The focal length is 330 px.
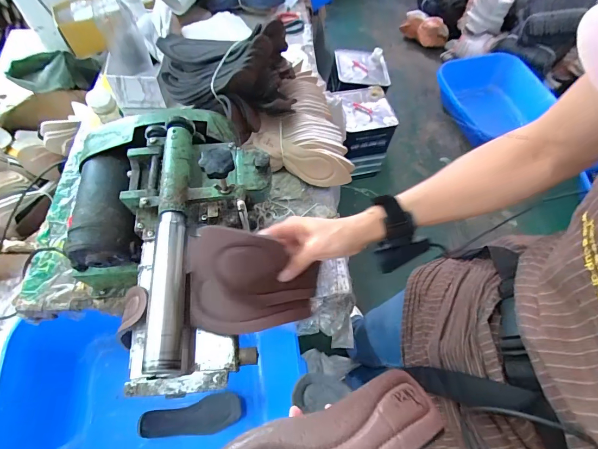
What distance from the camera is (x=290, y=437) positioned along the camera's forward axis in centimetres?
23.7

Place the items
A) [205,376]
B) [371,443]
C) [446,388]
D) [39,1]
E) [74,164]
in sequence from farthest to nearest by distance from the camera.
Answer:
[39,1] > [74,164] > [446,388] > [205,376] > [371,443]

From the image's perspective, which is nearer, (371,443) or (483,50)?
(371,443)

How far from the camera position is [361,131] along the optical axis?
1283 millimetres

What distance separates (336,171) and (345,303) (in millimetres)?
272

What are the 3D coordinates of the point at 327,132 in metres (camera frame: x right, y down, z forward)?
(0.062, -0.202, 0.728)

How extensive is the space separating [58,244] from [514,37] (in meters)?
2.014

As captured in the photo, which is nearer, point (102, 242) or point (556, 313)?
point (556, 313)

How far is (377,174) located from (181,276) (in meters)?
1.280

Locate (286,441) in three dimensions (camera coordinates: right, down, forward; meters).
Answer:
(-0.009, 0.154, 0.236)

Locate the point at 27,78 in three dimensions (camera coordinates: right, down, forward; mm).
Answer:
(-832, -448, 1020)

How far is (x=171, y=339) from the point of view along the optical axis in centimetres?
34.1

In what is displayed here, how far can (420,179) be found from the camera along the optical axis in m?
1.500

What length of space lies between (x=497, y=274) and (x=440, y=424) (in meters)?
0.210

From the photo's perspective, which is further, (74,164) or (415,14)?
(415,14)

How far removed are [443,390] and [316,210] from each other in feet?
1.332

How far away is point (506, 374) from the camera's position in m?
0.328

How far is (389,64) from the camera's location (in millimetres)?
1673

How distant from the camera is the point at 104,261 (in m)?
0.481

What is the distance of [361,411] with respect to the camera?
24.9 centimetres

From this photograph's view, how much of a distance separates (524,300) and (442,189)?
0.140 metres

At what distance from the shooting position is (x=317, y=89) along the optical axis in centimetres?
83.3

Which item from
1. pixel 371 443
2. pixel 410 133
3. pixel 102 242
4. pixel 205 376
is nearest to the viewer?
pixel 371 443
